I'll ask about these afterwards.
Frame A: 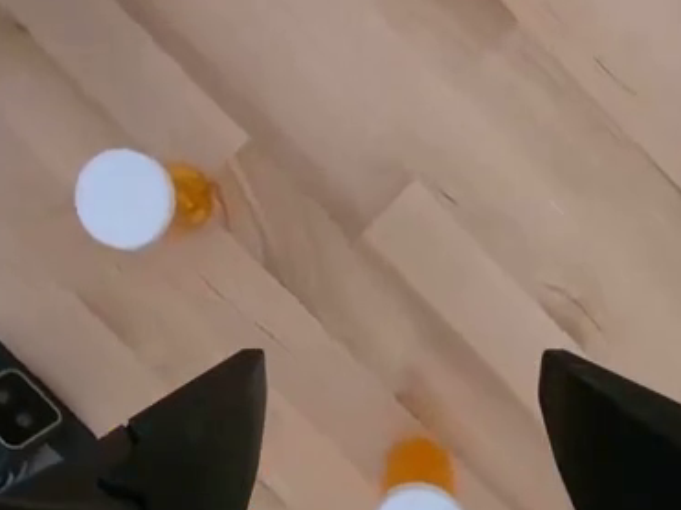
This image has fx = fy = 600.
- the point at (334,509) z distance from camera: 344 mm
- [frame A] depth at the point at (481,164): 313 mm
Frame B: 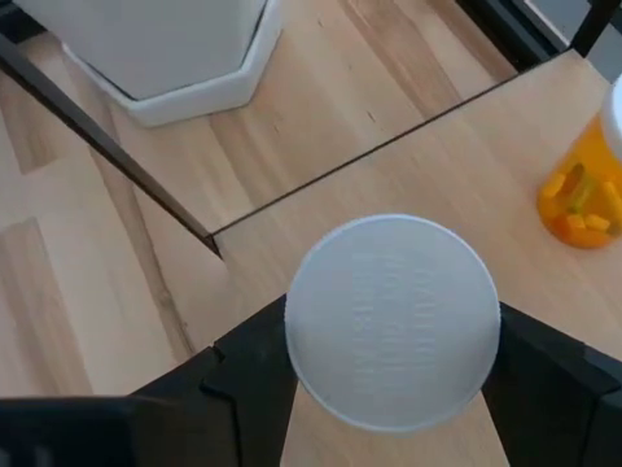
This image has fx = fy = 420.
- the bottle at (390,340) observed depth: 84 mm
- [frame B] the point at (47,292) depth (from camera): 241 mm
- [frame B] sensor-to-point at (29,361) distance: 229 mm
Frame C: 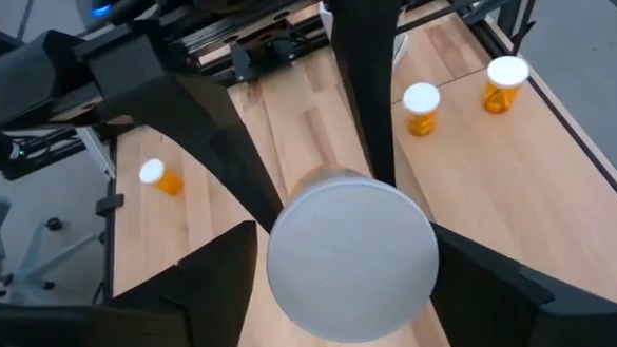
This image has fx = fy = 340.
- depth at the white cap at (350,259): 91 mm
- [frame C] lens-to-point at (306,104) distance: 627 mm
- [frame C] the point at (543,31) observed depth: 1532 mm
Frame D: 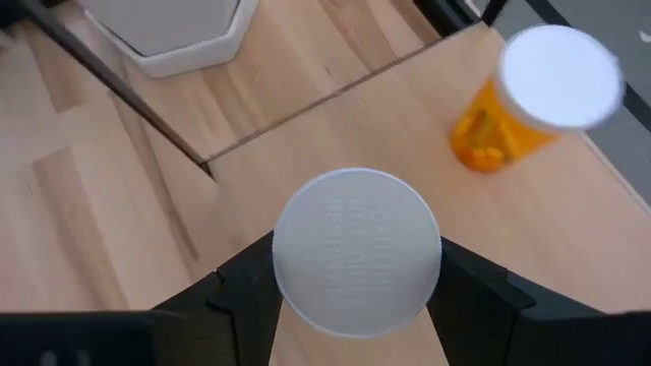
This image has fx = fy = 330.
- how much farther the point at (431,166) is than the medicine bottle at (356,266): 103 mm
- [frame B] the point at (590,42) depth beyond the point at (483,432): 41 mm
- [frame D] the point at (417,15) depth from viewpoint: 269 mm
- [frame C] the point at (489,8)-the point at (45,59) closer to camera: The point at (45,59)
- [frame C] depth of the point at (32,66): 102 mm
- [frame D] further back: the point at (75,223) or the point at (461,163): The point at (75,223)
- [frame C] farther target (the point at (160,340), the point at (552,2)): The point at (552,2)
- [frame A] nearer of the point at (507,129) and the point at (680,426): The point at (680,426)
